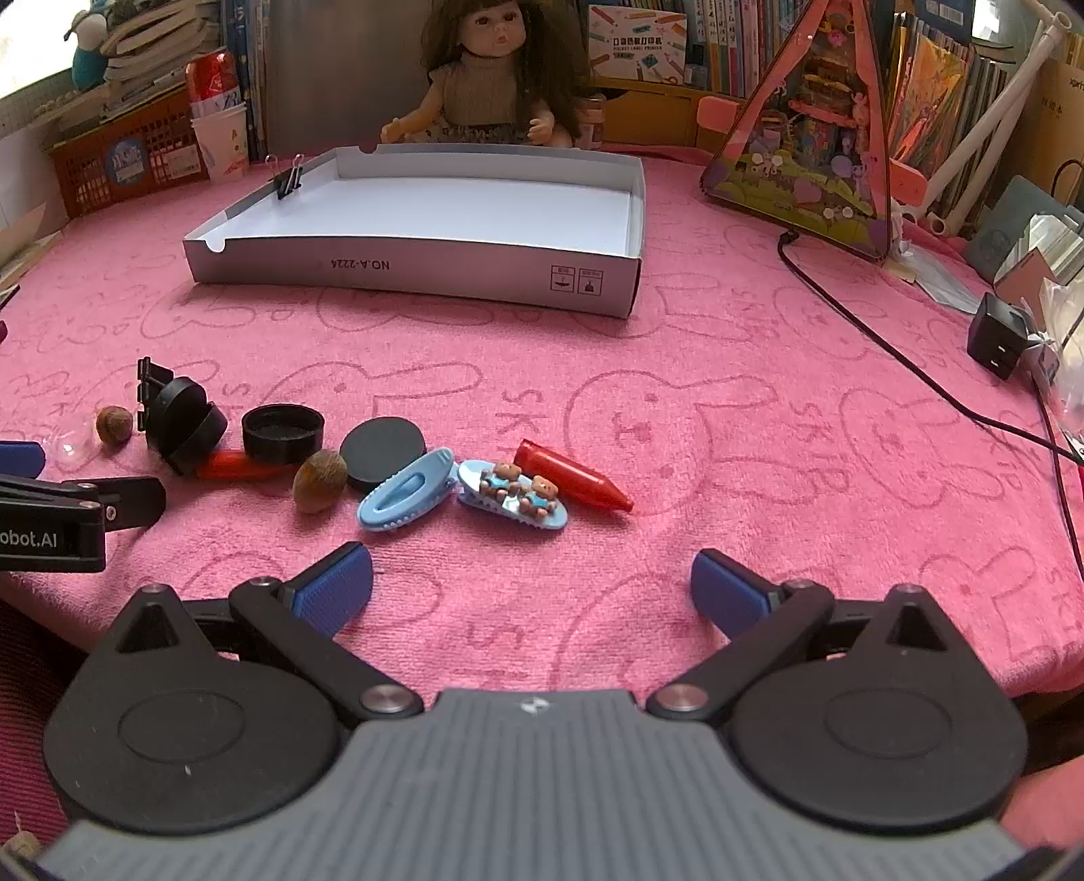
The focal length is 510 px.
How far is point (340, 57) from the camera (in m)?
0.471
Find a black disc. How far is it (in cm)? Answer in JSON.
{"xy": [383, 444], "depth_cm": 18.4}
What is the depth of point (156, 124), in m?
0.462
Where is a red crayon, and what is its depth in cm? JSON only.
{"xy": [573, 475], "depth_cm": 17.2}
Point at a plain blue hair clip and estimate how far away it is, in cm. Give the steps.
Position in the image: (407, 499)
Edges: (361, 527), (454, 463)
Span in pixels = √((454 - 361)² + (527 - 463)²) = 113 px
Physical span ≈ 3.8 cm
Depth = focal length · physical span / span in pixels = 510 · 3.8 / 113 = 17.2 cm
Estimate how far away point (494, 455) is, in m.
0.191
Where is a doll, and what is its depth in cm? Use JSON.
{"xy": [488, 75], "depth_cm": 42.9}
